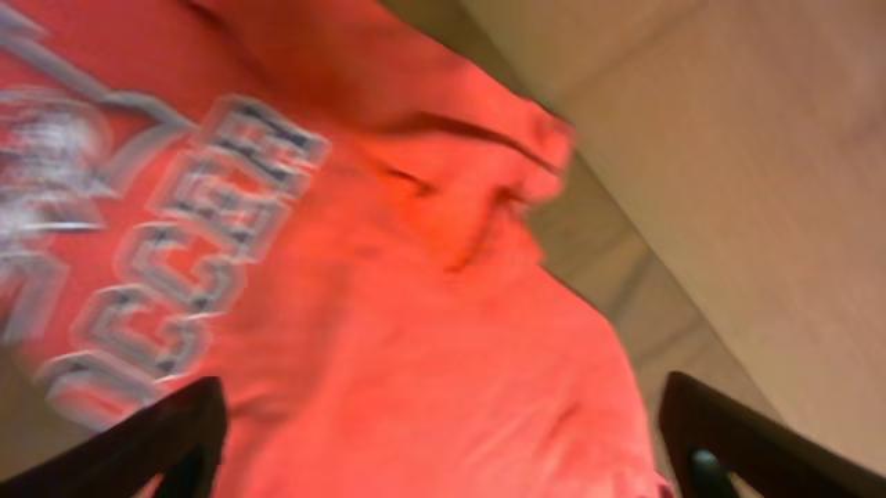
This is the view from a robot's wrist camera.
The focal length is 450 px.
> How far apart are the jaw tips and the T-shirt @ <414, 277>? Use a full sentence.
The Euclidean distance from the gripper fingertips to the T-shirt @ <414, 277> is 162 millimetres.
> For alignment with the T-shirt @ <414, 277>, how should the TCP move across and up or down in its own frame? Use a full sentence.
It's 15 millimetres left and 50 millimetres down in the gripper's frame.
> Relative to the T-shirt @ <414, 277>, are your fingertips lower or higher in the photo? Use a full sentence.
In the photo, the fingertips appear lower than the T-shirt @ <414, 277>.
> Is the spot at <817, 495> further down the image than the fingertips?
Yes.
